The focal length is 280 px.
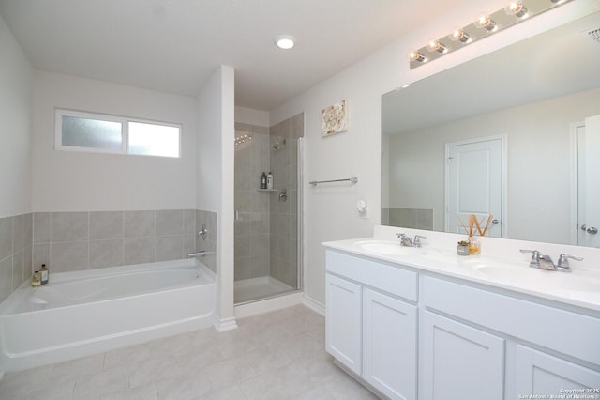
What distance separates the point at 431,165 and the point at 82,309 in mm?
2918

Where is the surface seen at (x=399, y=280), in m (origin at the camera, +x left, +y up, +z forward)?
(-0.54, -0.43, 1.50)

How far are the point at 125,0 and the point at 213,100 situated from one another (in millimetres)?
1167

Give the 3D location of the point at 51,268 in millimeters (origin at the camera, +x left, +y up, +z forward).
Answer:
(2499, -682, 2779)

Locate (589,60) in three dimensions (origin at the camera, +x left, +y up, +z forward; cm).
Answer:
(-137, 66, 131)

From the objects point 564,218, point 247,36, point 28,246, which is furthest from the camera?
point 28,246

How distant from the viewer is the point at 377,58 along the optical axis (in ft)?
7.68

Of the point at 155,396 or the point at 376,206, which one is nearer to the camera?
the point at 155,396

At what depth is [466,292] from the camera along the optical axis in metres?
1.22

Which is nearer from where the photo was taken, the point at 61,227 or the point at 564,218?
the point at 564,218

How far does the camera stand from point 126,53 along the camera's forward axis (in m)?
2.39

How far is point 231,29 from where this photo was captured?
2.07m

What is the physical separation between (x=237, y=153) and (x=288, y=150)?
0.62 m

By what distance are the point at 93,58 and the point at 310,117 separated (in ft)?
6.96

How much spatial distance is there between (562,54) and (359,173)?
1.47 metres

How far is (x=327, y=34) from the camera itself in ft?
6.95

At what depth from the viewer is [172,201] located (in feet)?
11.0

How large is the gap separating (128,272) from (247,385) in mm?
2012

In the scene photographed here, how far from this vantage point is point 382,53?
229cm

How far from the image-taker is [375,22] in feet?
6.47

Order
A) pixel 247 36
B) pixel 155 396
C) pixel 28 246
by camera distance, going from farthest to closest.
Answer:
pixel 28 246 → pixel 247 36 → pixel 155 396

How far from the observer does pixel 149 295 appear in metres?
2.45
